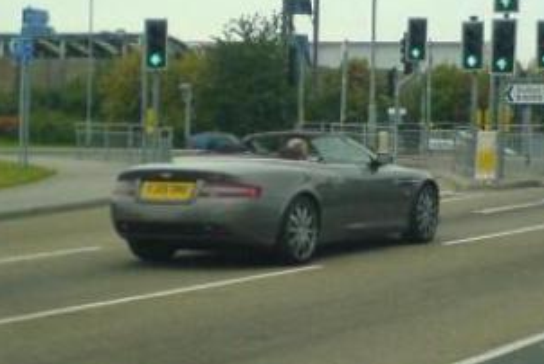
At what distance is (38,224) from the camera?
2018 centimetres

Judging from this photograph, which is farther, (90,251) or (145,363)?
(90,251)

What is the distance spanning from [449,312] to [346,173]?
4.23 meters

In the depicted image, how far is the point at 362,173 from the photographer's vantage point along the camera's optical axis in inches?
594

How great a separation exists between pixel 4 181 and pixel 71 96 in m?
14.1

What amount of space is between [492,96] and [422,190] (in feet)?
79.9

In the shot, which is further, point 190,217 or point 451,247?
point 451,247

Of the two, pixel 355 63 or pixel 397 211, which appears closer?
pixel 397 211

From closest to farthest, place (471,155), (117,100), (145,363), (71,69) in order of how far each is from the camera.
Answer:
(145,363)
(71,69)
(471,155)
(117,100)

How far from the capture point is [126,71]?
46.4 m

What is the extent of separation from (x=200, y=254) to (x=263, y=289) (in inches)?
123

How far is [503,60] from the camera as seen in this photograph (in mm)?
33567

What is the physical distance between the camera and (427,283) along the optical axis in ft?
41.1

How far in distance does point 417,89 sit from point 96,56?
221 ft

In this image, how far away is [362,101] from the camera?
69711mm

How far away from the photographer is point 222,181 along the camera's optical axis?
1345cm

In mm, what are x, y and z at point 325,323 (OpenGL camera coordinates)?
(349, -928, -10008)

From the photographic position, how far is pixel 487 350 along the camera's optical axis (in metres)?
8.92

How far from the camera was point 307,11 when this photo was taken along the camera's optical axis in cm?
5769

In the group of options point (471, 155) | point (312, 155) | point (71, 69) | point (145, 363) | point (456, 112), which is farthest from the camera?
point (456, 112)

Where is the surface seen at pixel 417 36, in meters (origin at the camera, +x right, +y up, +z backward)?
(3.56, 3.56, -37.49)

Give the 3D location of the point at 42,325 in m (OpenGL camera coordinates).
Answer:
(-1.38, -0.86, -9.23)

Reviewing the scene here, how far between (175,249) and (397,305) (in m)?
3.50
